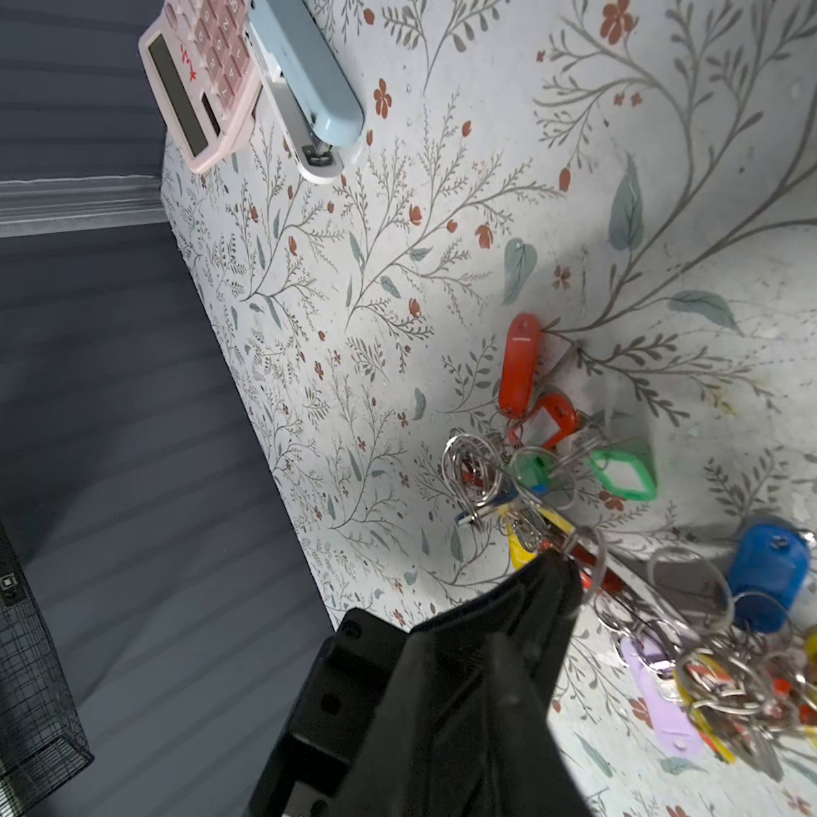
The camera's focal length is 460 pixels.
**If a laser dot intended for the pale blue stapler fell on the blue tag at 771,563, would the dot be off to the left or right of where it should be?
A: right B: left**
A

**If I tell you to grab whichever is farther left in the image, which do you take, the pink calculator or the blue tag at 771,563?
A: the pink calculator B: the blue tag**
A

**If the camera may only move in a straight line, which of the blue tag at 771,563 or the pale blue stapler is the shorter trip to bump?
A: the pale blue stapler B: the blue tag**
B

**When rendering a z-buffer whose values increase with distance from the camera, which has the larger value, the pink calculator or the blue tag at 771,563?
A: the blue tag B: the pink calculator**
B

